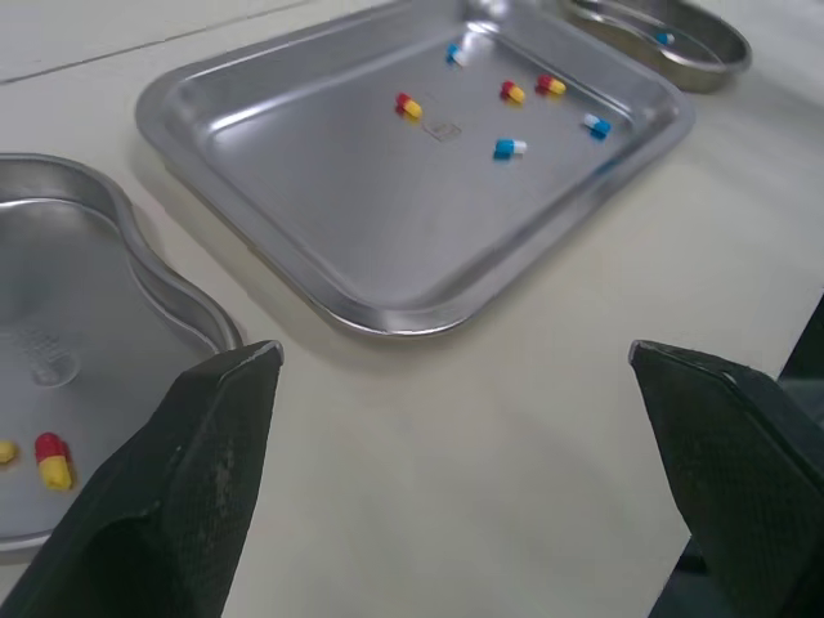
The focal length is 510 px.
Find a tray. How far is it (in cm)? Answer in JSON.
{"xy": [388, 215], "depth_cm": 26.1}
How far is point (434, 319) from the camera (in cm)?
19.5
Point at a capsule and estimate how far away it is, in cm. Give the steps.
Position in the image: (49, 449)
Edges: (48, 432), (57, 490)
Size in the image = √((57 - 48)² + (490 - 432)²) = 59 px
Physical size ≈ 2.0 cm
Distance = focal length × physical size / size in the image = 510 × 2.0 / 59 = 17.3 cm
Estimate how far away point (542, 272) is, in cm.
25.7
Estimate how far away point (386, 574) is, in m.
0.166
